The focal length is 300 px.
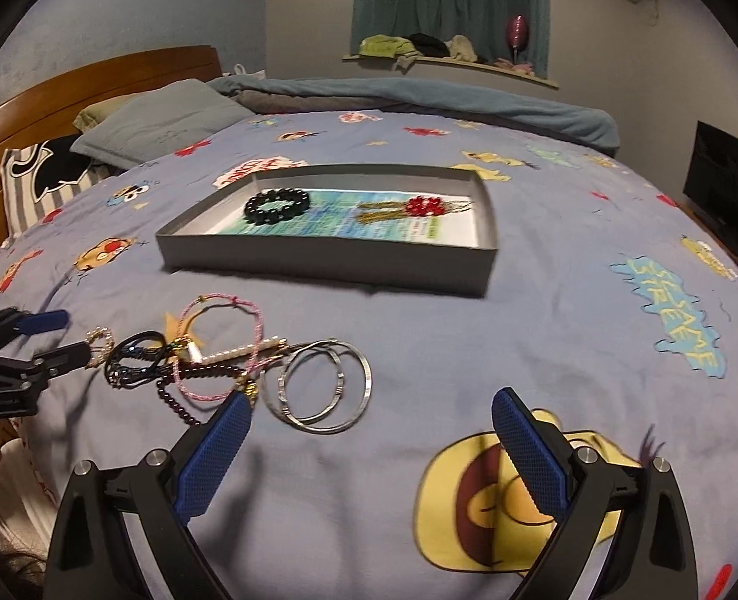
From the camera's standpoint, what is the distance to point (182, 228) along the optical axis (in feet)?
0.885

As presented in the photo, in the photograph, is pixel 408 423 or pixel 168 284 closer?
pixel 408 423

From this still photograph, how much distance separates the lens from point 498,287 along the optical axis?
7.84 inches

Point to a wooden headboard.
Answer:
[77,81]

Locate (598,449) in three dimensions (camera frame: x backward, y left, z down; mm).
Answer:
(-103, -113, 72)

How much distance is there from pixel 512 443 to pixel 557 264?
194 mm

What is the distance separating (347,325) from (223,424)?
0.102 meters

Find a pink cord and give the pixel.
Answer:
(225, 352)

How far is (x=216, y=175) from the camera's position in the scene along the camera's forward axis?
0.466 m

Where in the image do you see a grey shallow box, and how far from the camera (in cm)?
[294, 264], 20.9 cm

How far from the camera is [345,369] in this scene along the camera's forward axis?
0.155 metres

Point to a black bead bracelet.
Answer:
(277, 205)

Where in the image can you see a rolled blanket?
(422, 101)

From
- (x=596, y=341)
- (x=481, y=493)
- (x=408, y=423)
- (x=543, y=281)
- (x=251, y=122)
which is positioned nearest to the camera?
(x=481, y=493)

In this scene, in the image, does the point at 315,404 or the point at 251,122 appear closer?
the point at 315,404

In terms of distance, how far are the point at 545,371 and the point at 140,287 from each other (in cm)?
32.4

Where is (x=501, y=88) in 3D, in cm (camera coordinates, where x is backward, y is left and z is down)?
(-166.4, -96.8, -156.3)

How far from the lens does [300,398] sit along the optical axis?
5.70 inches

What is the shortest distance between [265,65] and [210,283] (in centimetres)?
258.7

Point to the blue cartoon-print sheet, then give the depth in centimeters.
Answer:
(520, 332), 16.3 centimeters

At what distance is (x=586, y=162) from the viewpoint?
61.5 centimetres

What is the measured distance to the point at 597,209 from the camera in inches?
13.39

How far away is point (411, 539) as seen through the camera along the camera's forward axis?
3.69 inches
